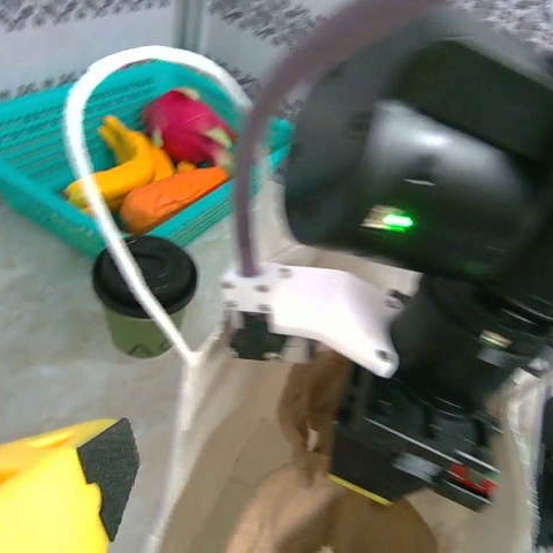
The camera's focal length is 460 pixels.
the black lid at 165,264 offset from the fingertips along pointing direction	29.4 cm
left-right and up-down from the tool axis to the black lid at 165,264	left: 16.3 cm, down: 9.1 cm
